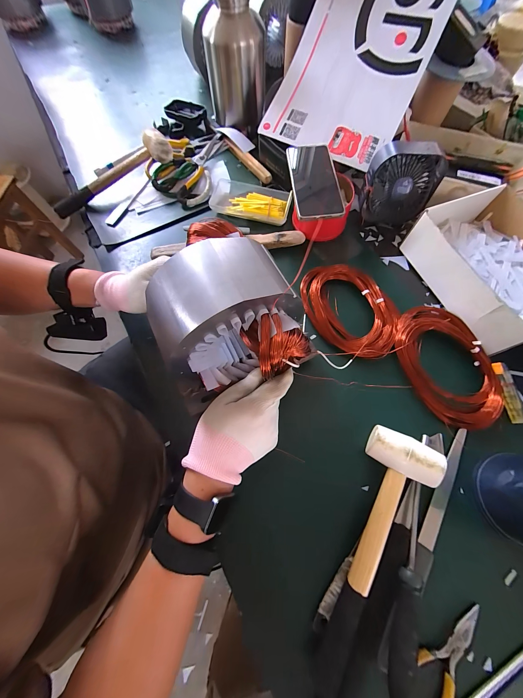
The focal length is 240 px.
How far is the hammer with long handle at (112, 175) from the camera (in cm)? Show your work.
Opposite edges: (63, 218), (163, 134)
Actual span ≈ 26.1 cm
Span in the image = √((163 − 63)² + (218 − 134)²) = 131 px
Depth = focal length × actual span ÷ span in the image = 240 × 26.1 ÷ 131 = 47.8 cm
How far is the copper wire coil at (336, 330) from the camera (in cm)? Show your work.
Opposite edges: (305, 311), (399, 312)
Actual span ≈ 15.4 cm
Span in the image = √((399 − 305)² + (312 − 311)²) = 94 px
Depth = focal length × actual span ÷ span in the image = 240 × 15.4 ÷ 94 = 39.3 cm
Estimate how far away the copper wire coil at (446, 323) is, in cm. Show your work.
Opposite edges: (412, 308), (484, 429)
Actual span ≈ 20.6 cm
Span in the image = √((484 − 412)² + (429 − 308)²) = 141 px
Depth = focal length × actual span ÷ span in the image = 240 × 20.6 ÷ 141 = 35.1 cm
